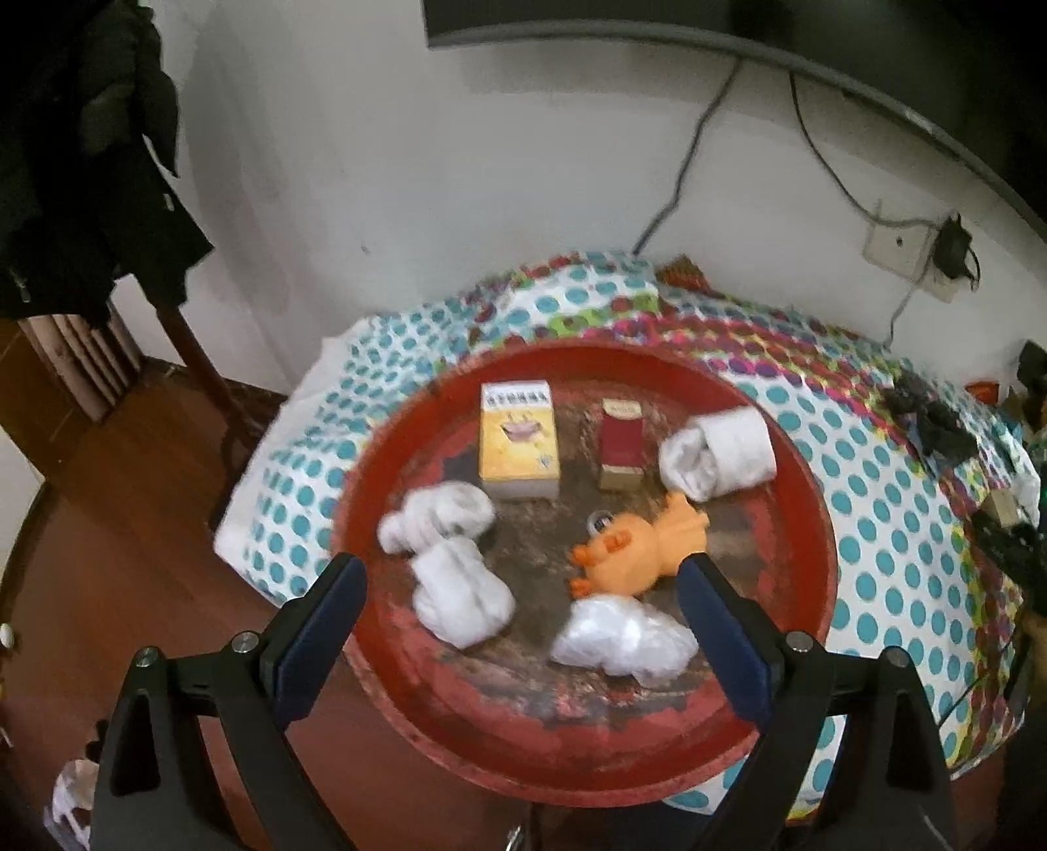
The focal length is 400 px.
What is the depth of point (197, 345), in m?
0.701
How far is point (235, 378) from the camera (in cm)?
118.0
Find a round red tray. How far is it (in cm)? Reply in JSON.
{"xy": [811, 523], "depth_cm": 22.1}
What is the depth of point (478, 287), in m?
0.565
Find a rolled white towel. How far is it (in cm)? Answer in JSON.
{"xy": [716, 453], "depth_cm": 24.2}
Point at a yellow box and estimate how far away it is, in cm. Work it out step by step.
Location: (517, 444)
Endpoints: (479, 439), (557, 439)
Size in the image = 557 - 479 = 78 px
Actual size ≈ 5.3 cm
Depth = focal length × actual size / size in the image = 400 × 5.3 / 78 = 27.2 cm
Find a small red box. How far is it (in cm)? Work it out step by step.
Location: (620, 444)
Endpoints: (598, 445), (644, 444)
Size in the image = √((644 - 598)² + (445 - 444)²) = 46 px
Actual size ≈ 3.2 cm
Depth = focal length × actual size / size in the image = 400 × 3.2 / 46 = 27.8 cm
